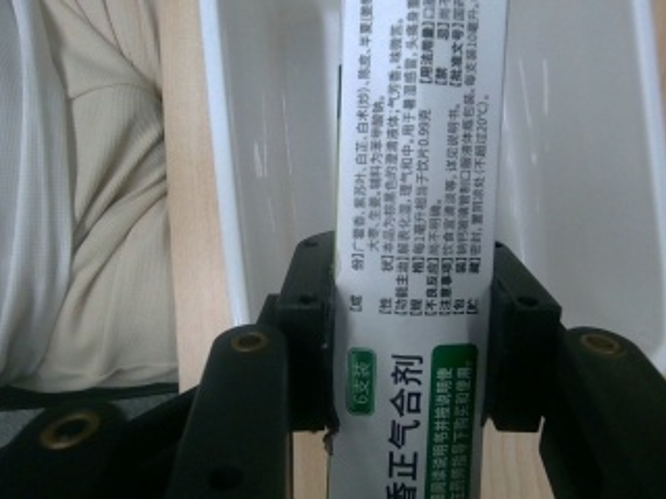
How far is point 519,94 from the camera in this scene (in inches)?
11.83

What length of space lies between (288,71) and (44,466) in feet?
0.91

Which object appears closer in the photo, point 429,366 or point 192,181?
point 429,366

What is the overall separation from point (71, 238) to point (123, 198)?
46mm

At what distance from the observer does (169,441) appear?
0.07 m

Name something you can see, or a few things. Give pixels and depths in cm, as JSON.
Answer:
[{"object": "box", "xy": [423, 188], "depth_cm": 8.2}]

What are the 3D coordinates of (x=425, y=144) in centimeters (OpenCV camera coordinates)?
(1.7, -1.9, 8.1)

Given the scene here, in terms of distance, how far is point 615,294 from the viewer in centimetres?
29.9

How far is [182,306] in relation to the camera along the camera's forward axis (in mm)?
300

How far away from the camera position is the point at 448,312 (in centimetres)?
8.4

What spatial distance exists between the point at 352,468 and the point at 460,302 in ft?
0.13

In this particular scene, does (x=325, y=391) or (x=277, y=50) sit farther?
(x=277, y=50)

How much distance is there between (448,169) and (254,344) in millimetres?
46

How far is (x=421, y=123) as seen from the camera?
8.1cm

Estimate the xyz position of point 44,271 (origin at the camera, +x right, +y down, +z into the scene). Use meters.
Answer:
(-0.200, 0.015, 0.320)

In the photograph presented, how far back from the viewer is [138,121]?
34.7 cm

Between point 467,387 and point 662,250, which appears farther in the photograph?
point 662,250

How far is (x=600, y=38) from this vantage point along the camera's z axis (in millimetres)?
301
